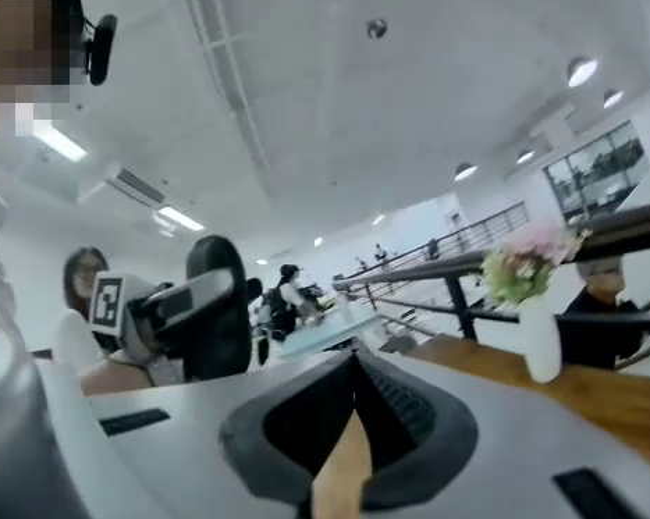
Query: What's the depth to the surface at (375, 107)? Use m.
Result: 2.89
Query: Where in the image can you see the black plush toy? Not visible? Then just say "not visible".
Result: not visible
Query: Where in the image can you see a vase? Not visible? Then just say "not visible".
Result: (539, 317)
